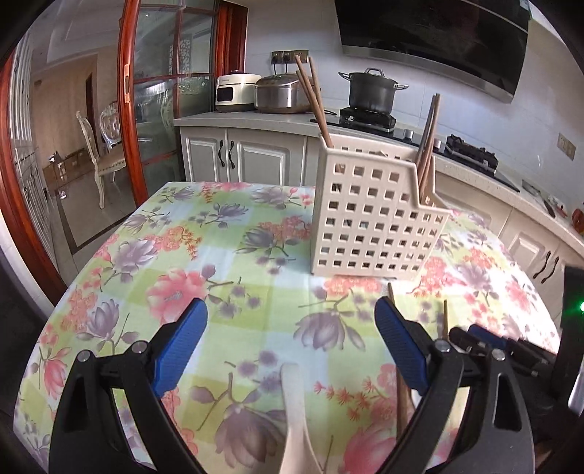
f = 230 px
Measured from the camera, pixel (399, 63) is 0.782 meters away.
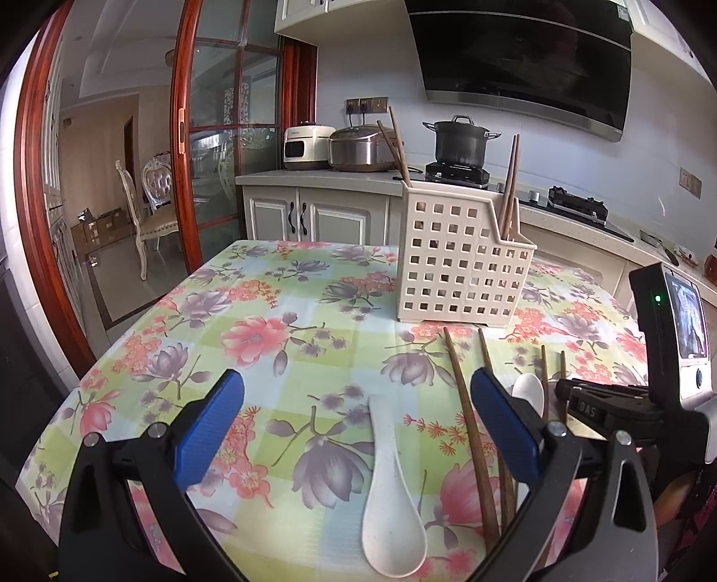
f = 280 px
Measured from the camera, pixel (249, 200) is 1.164 meters away.
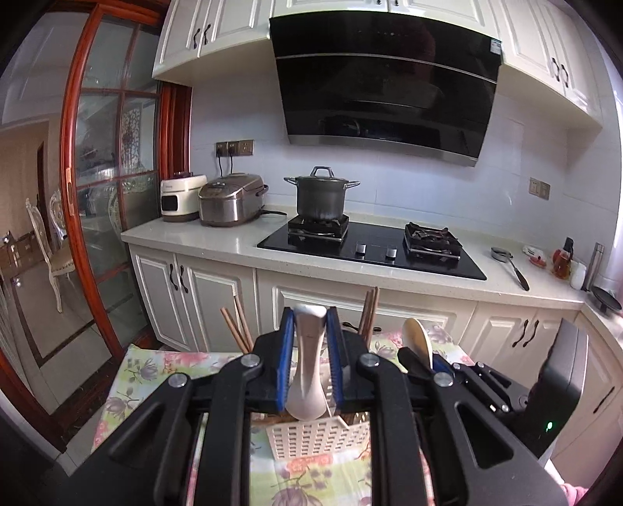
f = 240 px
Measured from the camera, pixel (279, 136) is 1.145 meters away.
